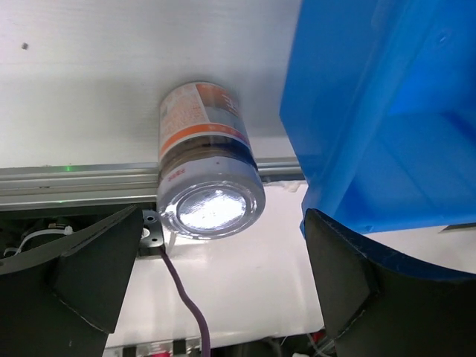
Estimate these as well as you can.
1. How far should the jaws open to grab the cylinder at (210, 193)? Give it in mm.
55 millimetres
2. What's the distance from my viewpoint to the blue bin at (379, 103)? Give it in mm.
103 millimetres
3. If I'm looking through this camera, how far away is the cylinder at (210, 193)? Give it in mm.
151 millimetres
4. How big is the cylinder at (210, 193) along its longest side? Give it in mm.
105 millimetres
